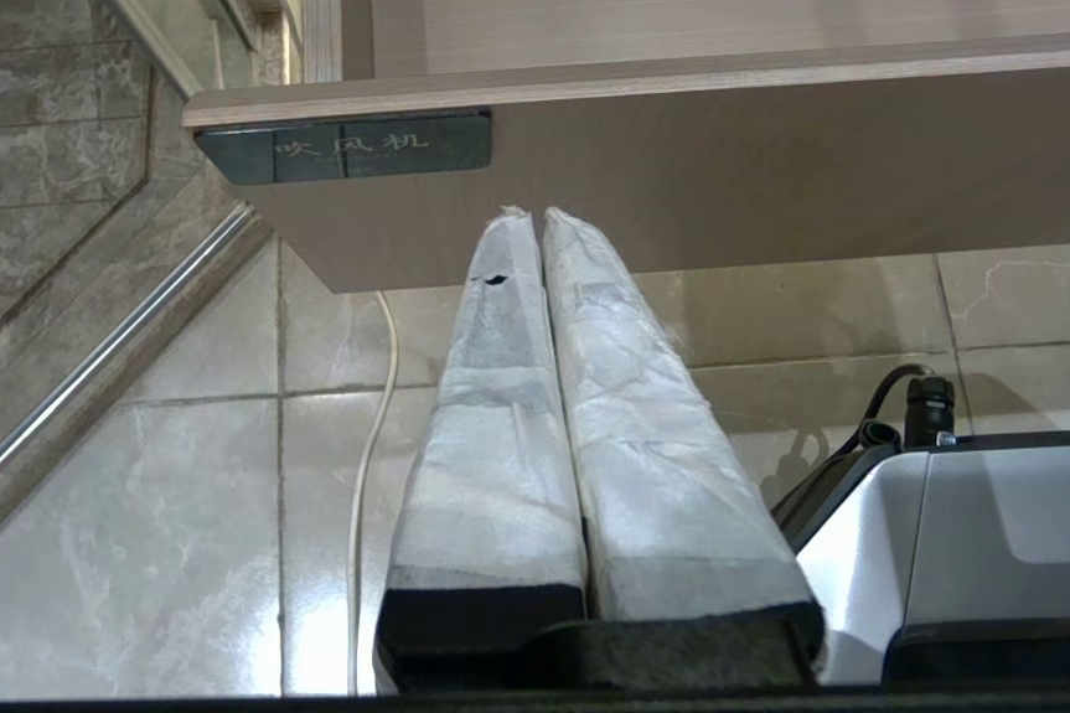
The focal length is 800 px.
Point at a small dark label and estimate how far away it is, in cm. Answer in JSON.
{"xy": [347, 146], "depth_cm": 27.0}
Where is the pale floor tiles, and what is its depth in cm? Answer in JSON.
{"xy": [169, 513], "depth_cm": 63.0}
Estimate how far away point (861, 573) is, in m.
0.408
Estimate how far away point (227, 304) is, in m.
0.686
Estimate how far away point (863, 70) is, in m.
0.248
